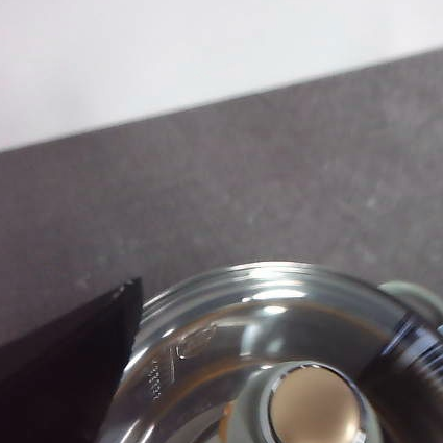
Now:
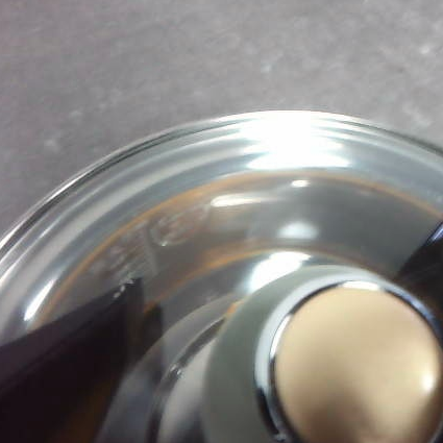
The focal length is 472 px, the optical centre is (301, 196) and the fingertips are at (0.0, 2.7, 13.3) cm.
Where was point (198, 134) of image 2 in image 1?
[213, 280]
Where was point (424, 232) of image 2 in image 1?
[375, 349]
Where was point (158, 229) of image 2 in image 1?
[181, 346]
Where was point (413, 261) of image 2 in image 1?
[367, 370]
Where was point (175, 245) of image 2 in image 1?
[190, 358]
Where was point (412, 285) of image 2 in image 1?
[367, 389]
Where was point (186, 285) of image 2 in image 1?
[192, 392]
